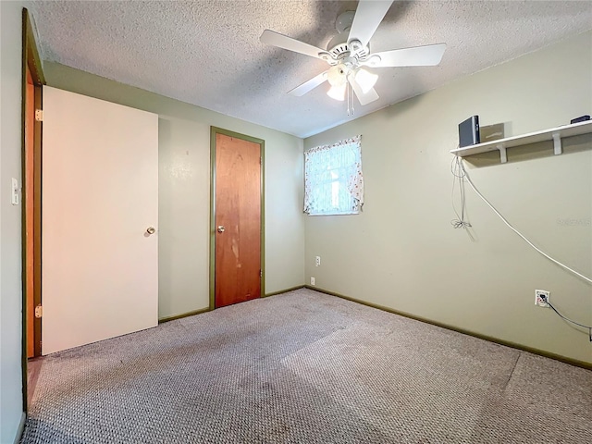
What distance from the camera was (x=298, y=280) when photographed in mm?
3664

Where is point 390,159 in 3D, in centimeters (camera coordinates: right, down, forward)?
(105, -69, 272)

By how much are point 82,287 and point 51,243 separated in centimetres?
40

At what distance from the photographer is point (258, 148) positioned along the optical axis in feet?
10.6

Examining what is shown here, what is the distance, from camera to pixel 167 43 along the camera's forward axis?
1757 mm

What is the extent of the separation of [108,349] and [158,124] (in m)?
2.03

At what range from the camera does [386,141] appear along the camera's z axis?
2754 millimetres

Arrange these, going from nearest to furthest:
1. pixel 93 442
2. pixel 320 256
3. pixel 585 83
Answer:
pixel 93 442
pixel 585 83
pixel 320 256

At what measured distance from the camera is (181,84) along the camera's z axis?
2.30 metres

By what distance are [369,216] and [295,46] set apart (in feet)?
6.45

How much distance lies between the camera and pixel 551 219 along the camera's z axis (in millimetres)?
1798

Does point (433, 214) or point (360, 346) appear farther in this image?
point (433, 214)

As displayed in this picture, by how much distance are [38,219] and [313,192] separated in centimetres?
279

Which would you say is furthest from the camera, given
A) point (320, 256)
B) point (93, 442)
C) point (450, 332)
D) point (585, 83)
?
point (320, 256)

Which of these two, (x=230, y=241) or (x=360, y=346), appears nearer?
(x=360, y=346)

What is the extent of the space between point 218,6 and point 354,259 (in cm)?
266

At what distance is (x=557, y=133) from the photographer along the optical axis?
167cm

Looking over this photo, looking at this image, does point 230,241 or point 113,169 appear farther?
point 230,241

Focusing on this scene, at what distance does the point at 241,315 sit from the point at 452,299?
2.08 metres

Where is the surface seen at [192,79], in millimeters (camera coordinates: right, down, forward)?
(-926, -1284, 2205)

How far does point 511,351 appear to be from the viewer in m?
1.88

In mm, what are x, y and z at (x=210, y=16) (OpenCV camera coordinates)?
(-531, -1276, 1522)

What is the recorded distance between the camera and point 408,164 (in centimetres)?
258
